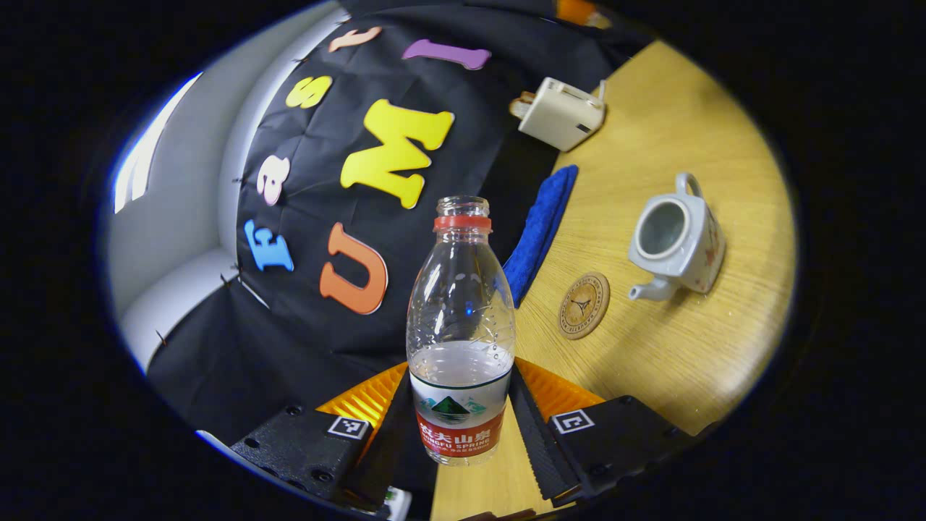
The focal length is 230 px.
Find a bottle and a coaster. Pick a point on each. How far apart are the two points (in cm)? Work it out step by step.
Bottle: at (461, 325), depth ≈ 9.4 cm
Coaster: at (583, 305), depth ≈ 25.1 cm
Offset in the image plane ≈ 15.4 cm
Depth offset = 25.1 − 9.4 = 15.7 cm
Total distance = √(offset in the image plane² + depth offset²) = √(15.4² + 15.7²) = 22.0 cm
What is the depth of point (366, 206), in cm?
63.3
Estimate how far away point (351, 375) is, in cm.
67.0
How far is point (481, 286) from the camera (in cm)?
9.7
